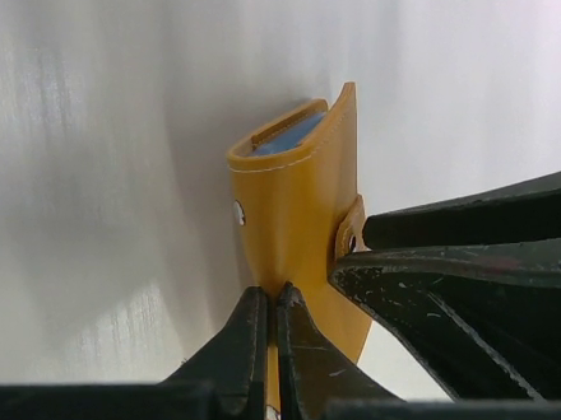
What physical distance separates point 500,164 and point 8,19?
282 millimetres

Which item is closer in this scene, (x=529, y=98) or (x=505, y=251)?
(x=505, y=251)

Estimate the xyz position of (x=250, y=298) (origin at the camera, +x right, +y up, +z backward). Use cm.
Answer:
(-0.8, -2.3, -13.0)

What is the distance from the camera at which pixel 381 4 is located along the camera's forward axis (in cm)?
21.3

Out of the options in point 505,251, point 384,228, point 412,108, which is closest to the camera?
point 505,251

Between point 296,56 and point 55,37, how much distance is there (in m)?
0.086

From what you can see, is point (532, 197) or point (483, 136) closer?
point (532, 197)

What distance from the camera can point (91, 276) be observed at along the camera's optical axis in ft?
0.469

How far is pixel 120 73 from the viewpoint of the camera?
0.141 metres

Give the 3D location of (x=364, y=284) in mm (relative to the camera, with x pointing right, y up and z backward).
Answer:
(26, -24, -156)

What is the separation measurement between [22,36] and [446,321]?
13.4 cm

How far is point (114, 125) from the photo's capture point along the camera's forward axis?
0.464ft

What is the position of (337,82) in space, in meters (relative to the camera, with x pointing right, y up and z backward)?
(0.023, 0.051, -0.201)

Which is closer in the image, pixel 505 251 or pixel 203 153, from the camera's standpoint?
pixel 505 251

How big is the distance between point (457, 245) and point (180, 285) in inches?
3.65

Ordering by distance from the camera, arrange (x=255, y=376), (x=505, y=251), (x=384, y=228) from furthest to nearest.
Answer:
(x=384, y=228) > (x=505, y=251) > (x=255, y=376)

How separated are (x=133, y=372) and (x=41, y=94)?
0.290 ft

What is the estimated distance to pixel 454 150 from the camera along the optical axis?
0.896ft

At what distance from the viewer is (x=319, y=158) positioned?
139 mm

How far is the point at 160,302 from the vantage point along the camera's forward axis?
0.526 feet

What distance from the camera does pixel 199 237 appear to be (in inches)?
6.57

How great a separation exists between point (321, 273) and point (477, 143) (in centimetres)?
17.2

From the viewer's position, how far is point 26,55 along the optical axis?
124mm
